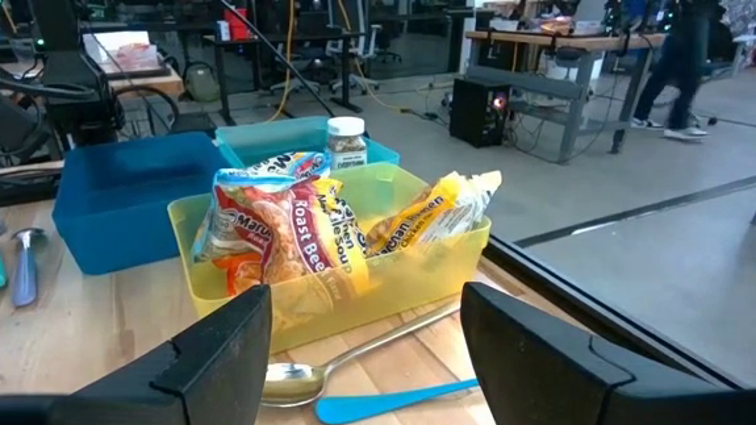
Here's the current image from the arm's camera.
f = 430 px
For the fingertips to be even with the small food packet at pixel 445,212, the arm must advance 21.9 centimetres.
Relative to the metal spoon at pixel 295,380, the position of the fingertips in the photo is higher.
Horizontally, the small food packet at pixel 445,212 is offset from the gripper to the right.
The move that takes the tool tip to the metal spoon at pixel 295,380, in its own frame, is 3.8 centimetres to the left, 13.5 centimetres down and 13.5 centimetres forward.
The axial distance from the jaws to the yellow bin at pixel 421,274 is 22.0 centimetres.
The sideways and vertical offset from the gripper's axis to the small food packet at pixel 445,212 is 7.3 centimetres to the right and 4.5 centimetres down.
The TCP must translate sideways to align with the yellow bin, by 5.9 centimetres to the right.
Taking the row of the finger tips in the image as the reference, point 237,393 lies below it.
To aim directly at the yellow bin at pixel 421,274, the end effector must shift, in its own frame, down.
